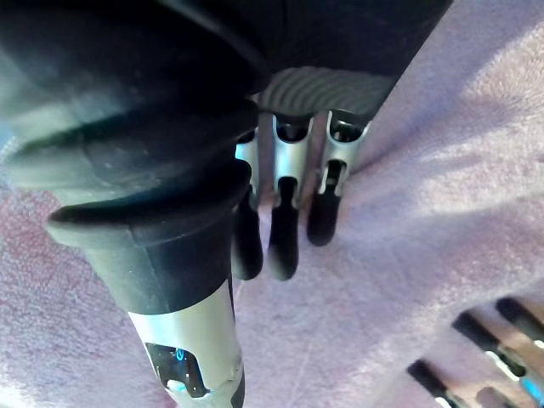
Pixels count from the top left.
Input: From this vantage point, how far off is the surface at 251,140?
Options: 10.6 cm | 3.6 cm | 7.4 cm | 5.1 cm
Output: 10.6 cm
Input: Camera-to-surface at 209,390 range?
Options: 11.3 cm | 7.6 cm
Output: 7.6 cm
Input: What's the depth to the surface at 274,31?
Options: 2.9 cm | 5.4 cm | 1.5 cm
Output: 5.4 cm
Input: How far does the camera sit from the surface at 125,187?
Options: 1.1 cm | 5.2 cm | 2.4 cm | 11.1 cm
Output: 5.2 cm
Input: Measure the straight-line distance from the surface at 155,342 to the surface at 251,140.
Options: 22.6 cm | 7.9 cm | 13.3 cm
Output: 7.9 cm
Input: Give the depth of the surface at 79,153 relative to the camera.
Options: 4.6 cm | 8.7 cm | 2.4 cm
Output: 4.6 cm
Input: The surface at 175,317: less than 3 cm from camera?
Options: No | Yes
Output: No
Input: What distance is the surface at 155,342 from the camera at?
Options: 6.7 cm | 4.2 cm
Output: 6.7 cm
